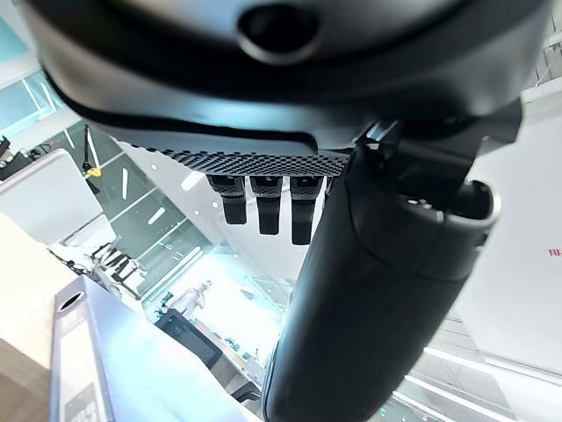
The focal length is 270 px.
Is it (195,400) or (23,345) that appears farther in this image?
(195,400)

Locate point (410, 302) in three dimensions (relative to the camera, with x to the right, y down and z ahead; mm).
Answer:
(26, 18, 60)

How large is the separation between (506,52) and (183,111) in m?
0.06

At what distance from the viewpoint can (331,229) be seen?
0.07 m

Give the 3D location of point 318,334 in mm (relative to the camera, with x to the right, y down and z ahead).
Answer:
(6, 29, 69)

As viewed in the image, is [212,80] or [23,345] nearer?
[212,80]

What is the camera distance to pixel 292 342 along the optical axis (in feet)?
0.26

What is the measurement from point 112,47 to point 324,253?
0.06 meters

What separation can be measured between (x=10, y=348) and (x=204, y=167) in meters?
0.15

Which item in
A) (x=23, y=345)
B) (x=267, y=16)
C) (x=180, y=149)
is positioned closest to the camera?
(x=267, y=16)

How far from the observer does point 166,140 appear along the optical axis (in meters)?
0.06

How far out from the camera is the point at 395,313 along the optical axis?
2.40 inches

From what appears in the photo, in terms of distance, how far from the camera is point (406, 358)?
71 mm

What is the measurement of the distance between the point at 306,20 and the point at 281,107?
1.4cm

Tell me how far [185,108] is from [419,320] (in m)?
0.07

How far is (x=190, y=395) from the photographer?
198 millimetres

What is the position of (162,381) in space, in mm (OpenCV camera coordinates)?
(-88, 108, 180)

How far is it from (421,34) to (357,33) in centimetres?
1.1

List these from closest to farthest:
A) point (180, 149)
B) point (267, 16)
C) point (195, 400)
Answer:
point (267, 16) → point (180, 149) → point (195, 400)

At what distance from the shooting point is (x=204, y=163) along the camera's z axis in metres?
0.08

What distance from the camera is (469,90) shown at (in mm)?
48

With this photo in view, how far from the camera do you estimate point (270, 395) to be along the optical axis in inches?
3.62

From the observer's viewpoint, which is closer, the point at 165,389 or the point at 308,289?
the point at 308,289
